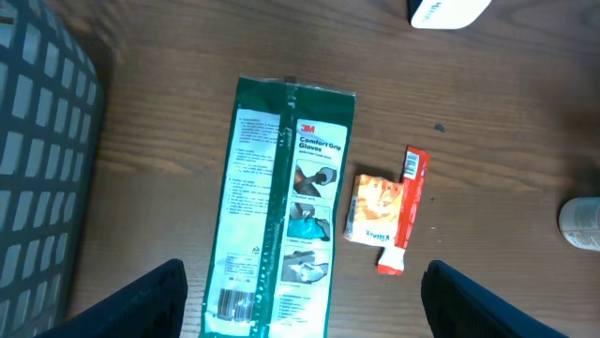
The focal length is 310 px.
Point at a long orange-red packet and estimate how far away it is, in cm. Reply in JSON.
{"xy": [390, 267], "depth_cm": 35.5}
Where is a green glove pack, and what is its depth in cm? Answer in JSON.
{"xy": [267, 294], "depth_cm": 32.3}
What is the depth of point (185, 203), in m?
0.33
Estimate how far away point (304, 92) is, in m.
0.36
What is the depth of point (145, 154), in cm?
33.2
